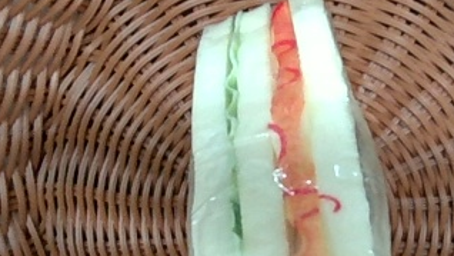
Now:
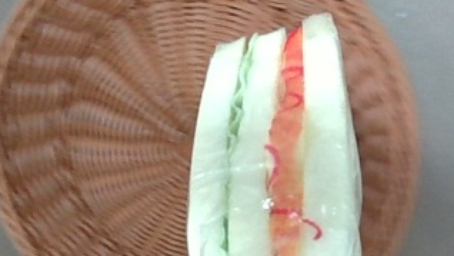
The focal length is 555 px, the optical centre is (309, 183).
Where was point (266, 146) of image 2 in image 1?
moved
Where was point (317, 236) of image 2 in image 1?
moved
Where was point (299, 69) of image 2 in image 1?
moved
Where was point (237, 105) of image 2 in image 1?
moved
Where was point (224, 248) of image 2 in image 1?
moved
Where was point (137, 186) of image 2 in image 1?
out of view
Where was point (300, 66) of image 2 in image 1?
moved
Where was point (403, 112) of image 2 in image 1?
out of view
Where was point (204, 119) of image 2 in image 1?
moved
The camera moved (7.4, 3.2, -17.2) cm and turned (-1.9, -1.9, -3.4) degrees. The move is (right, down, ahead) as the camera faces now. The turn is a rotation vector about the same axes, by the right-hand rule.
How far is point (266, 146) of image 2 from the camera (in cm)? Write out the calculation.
In image 1: it moved, so can't triangulate
Depth by eye ≈ 15.1 cm
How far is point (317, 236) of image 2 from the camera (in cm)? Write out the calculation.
In image 1: it moved, so can't triangulate
Depth by eye ≈ 13.9 cm
